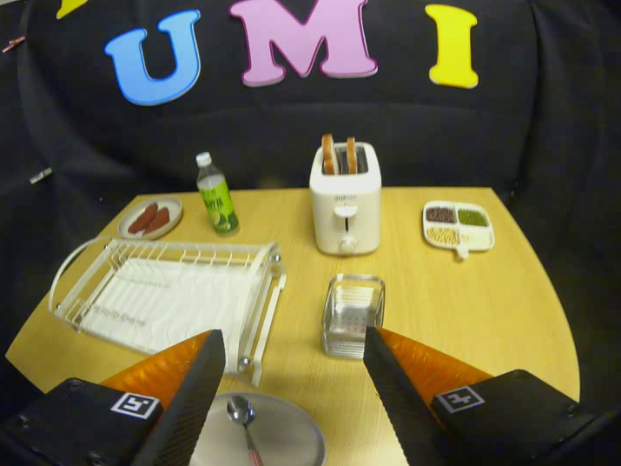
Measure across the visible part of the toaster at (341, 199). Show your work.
Actual span ≈ 11.0 cm
Edges: (312, 203), (380, 195)
Apparent span = √((380 − 312)² + (203 − 195)²) = 68 px
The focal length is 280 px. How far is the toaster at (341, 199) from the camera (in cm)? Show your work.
Distance = focal length × actual span ÷ apparent span = 280 × 11.0 ÷ 68 = 45.3 cm
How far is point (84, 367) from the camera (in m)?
0.34
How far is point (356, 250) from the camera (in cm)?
49.6
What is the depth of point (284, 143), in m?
0.75
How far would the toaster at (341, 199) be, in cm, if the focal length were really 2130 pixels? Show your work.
Distance = focal length × actual span ÷ apparent span = 2130 × 11.0 ÷ 68 = 344.6 cm
